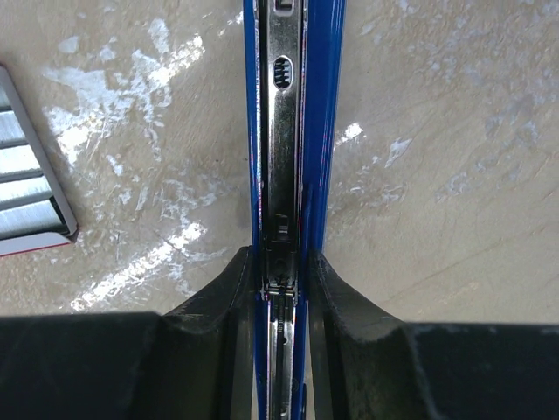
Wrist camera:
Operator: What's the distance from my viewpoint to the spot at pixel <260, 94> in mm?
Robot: 108 mm
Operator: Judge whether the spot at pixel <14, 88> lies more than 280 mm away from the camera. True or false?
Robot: false
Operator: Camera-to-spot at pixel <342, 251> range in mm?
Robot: 175 mm
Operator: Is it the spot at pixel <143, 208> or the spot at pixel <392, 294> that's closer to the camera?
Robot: the spot at pixel <143, 208>
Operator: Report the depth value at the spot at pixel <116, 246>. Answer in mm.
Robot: 159 mm
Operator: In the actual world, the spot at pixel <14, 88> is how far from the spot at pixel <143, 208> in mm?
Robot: 64 mm
